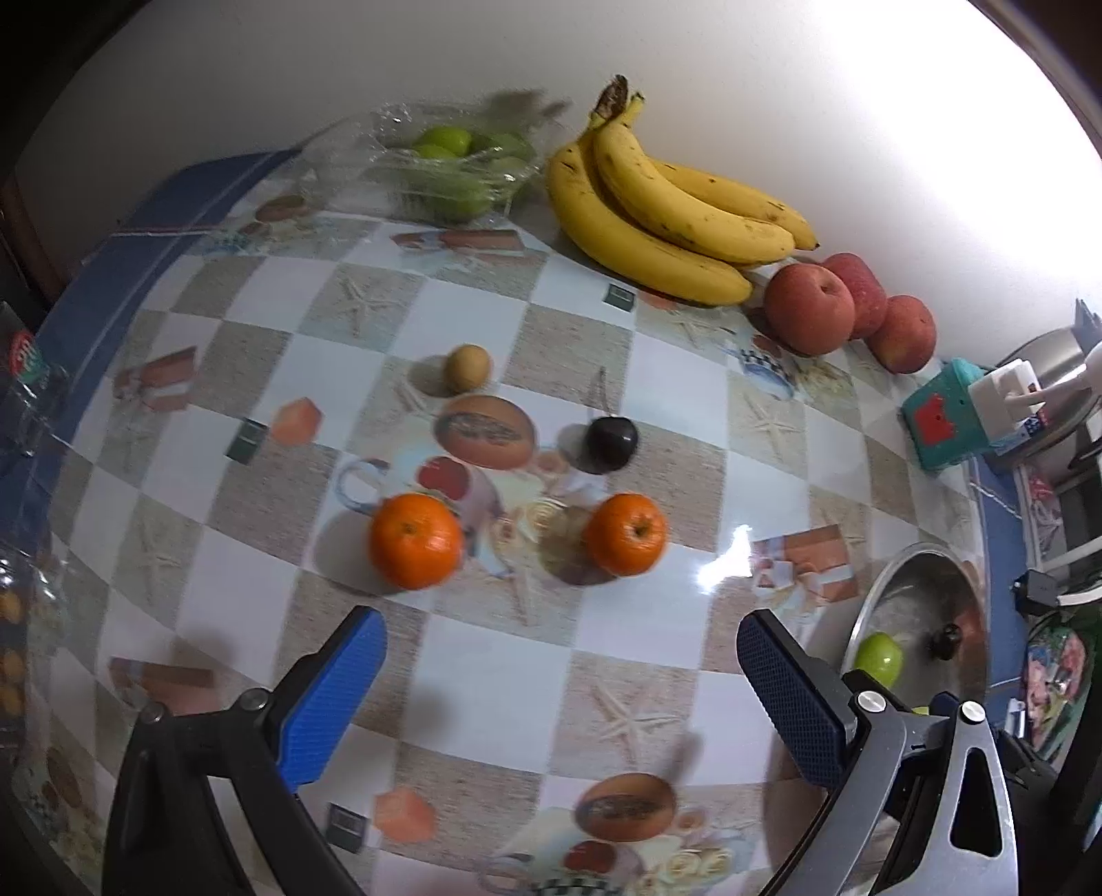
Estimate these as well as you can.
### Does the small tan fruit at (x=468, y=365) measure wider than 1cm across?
yes

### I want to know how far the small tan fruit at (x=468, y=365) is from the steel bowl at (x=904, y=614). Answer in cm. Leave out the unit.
33.7

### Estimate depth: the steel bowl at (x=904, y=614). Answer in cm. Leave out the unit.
22.3

